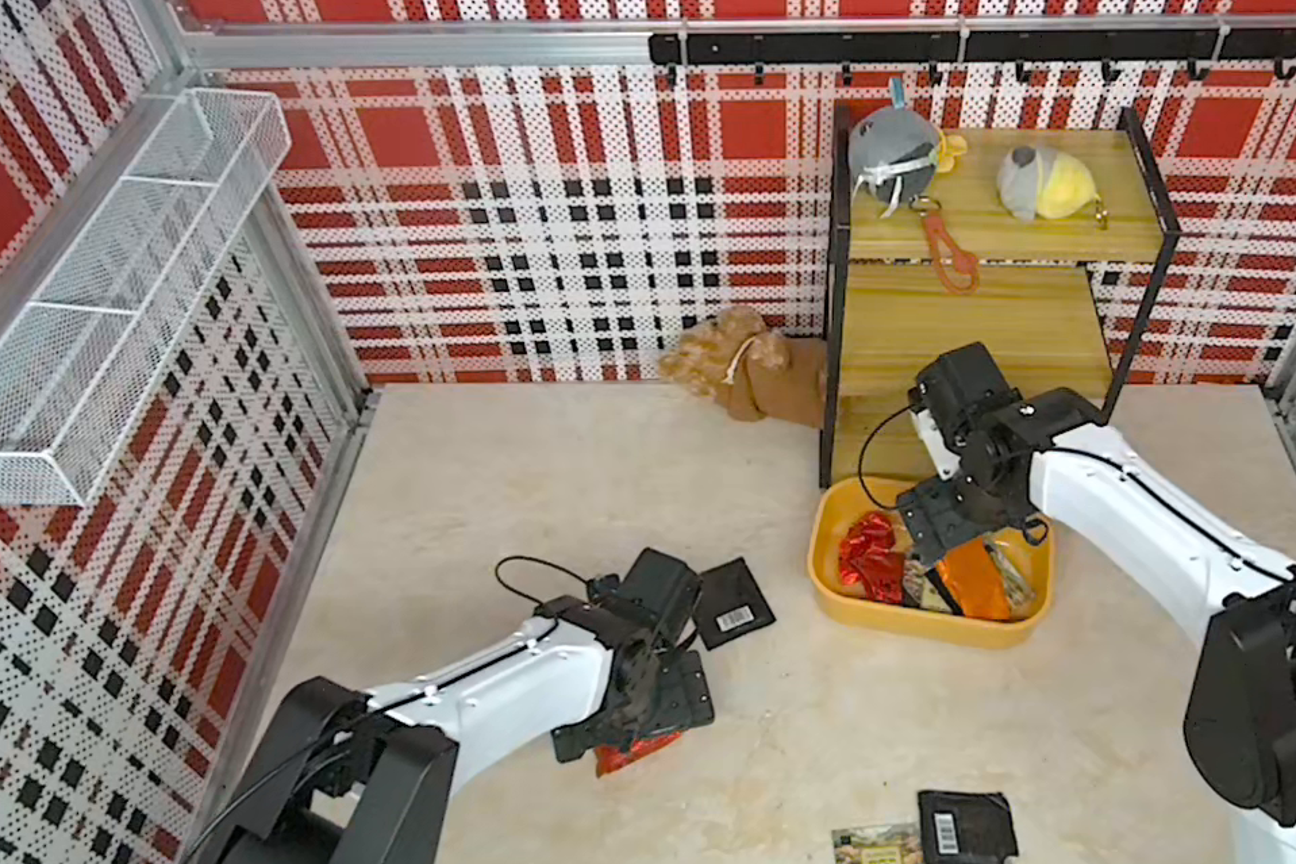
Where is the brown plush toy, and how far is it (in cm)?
(734, 357), 115.3 cm
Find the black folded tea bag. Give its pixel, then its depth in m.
(965, 833), 0.882 m
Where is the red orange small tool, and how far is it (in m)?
(957, 269), 0.862 m
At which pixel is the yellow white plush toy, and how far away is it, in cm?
(1035, 184), 86.6 cm
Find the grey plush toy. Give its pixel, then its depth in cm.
(892, 149), 87.0 cm
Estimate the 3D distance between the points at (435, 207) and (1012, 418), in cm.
71.3
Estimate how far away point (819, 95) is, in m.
0.989
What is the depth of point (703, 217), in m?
1.107
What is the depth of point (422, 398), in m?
1.276
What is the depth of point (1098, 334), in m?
1.061
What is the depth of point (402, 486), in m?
1.163
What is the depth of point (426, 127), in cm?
100.6
